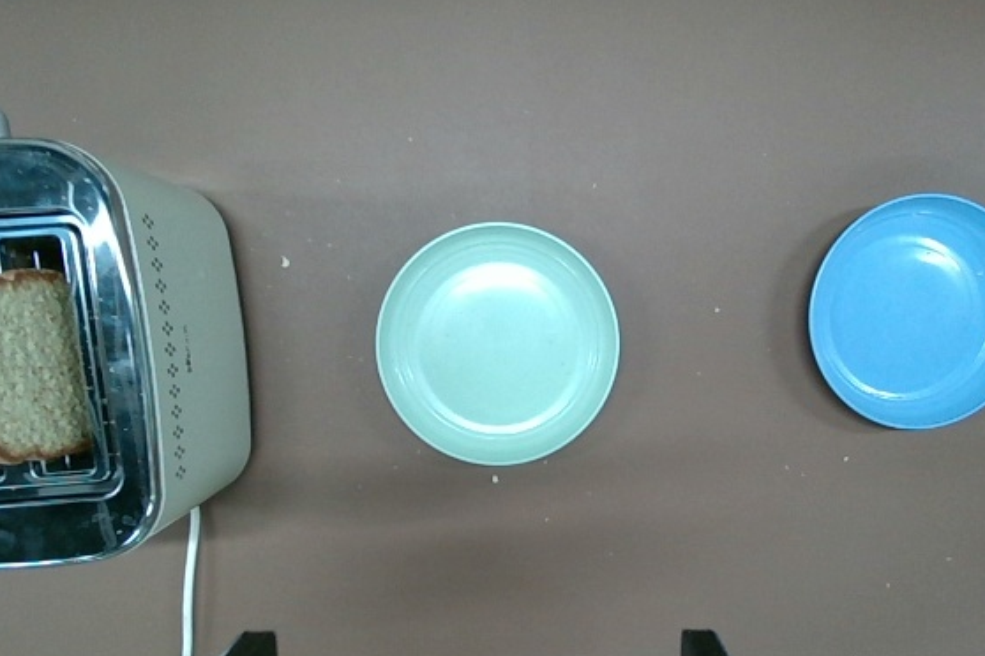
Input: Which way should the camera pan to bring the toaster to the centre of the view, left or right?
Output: left
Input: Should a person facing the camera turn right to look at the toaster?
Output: yes
